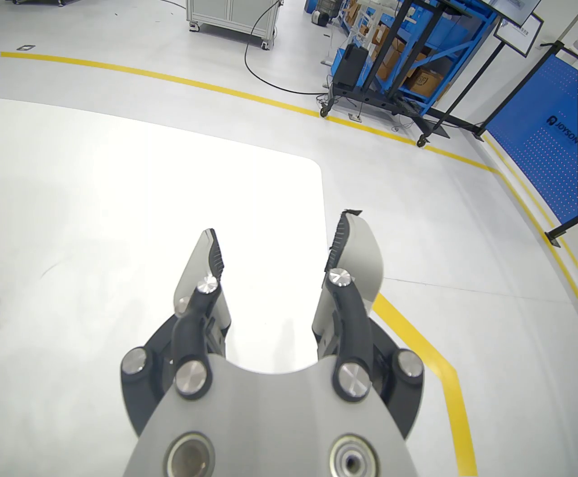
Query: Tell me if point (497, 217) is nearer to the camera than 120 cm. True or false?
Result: false
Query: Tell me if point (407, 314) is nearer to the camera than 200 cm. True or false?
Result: true
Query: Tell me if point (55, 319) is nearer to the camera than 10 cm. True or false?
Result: false
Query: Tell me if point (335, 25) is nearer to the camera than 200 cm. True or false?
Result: false
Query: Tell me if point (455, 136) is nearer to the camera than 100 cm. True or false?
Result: false
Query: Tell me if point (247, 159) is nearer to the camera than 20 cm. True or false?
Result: false
